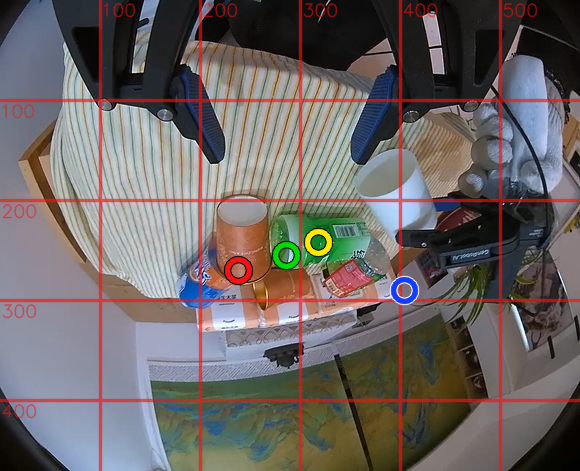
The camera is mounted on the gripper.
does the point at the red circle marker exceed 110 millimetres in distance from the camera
Yes.

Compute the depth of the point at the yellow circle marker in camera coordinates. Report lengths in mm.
256 millimetres.

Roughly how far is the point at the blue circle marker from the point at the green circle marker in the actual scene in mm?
2489 millimetres.

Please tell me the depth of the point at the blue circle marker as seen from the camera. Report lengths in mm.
2219 millimetres.

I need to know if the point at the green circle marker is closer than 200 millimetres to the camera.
No.

